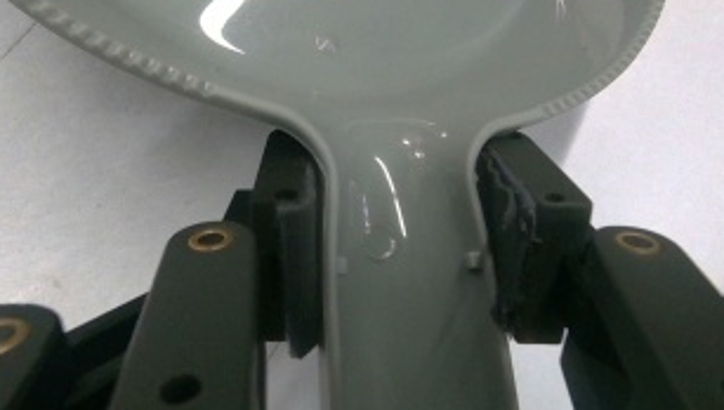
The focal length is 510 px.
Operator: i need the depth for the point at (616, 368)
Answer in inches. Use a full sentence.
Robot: In camera coordinates, the point at (616, 368) has a depth of 2.6 inches.
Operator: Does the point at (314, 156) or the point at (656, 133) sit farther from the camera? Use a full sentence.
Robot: Of the point at (314, 156) and the point at (656, 133), the more remote from the camera is the point at (656, 133).
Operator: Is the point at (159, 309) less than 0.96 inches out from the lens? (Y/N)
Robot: N
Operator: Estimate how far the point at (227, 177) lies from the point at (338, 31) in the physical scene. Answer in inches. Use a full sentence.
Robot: The segment joining the point at (338, 31) and the point at (227, 177) has a length of 1.7 inches.
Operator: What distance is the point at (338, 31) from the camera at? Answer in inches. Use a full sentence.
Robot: The camera is separated from the point at (338, 31) by 4.5 inches.
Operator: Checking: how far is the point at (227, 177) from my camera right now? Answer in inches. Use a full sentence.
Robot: Seen from the camera, the point at (227, 177) lies at a depth of 5.0 inches.
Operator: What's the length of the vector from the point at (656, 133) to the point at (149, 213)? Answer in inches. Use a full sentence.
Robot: As the crow flies, the point at (656, 133) to the point at (149, 213) is 5.9 inches.
